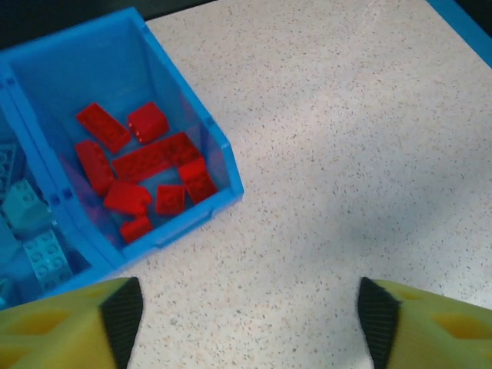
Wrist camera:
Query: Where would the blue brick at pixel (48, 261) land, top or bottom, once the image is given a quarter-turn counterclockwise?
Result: bottom
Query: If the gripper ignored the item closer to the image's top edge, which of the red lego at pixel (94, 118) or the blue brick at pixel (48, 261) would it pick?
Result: the blue brick
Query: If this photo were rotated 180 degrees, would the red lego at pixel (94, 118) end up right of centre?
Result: yes
